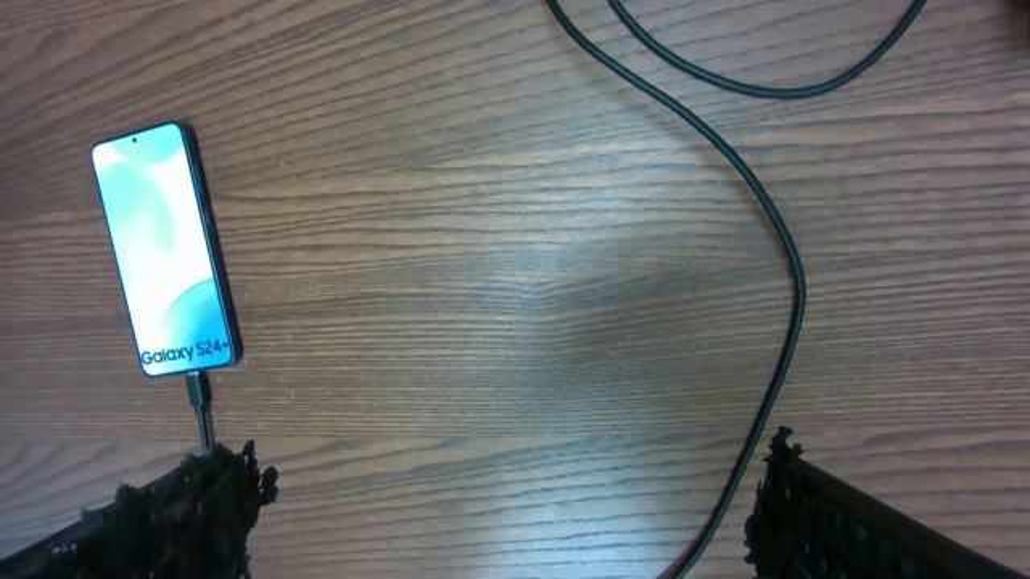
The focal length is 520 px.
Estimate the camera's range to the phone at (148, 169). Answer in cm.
33.2 cm.
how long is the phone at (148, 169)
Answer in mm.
157 mm.
